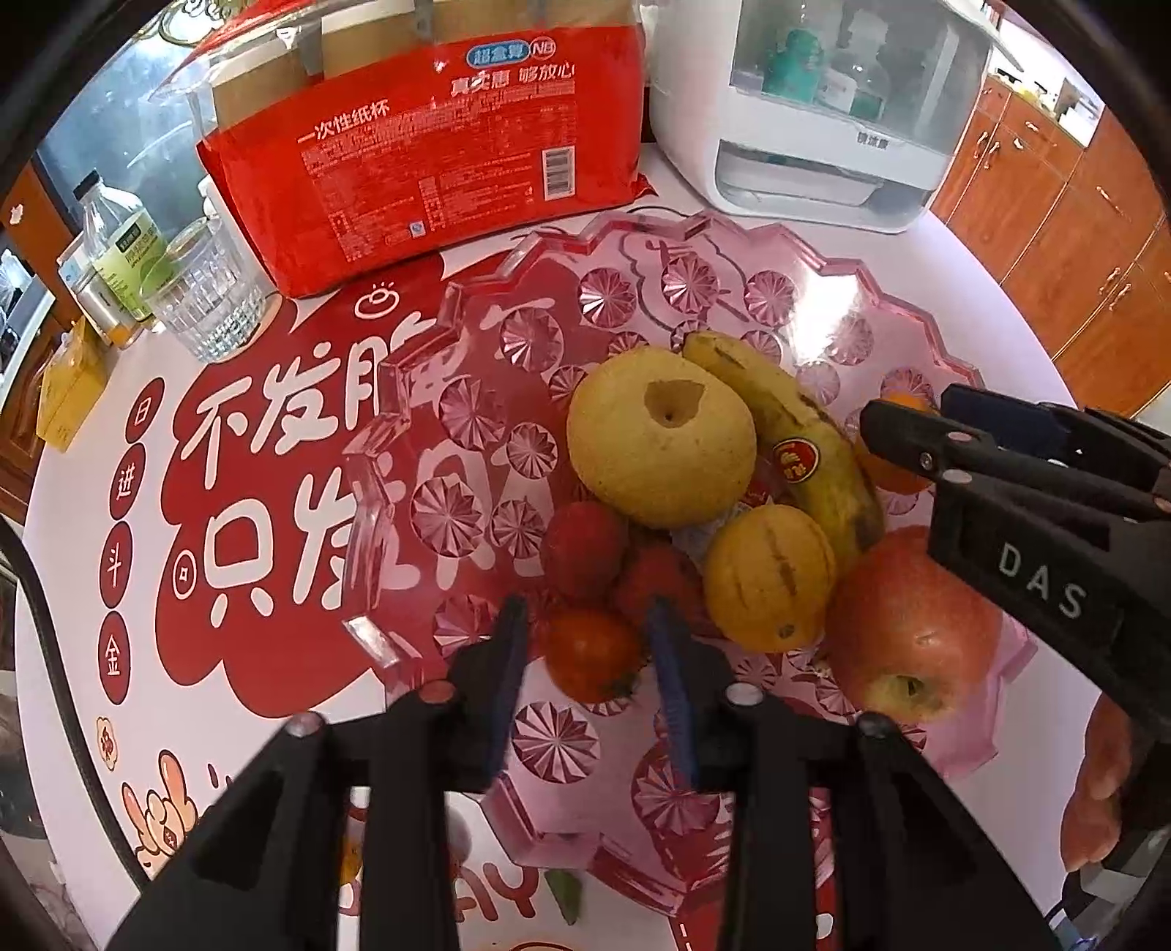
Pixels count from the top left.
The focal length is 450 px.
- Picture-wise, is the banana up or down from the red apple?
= up
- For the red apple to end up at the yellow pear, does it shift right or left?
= left
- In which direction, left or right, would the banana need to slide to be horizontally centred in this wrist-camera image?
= left
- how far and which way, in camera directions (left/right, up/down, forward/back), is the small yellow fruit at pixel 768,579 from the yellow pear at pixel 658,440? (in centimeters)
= right 3.4, down 4.4 and back 1.1
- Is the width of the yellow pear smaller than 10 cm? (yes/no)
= yes
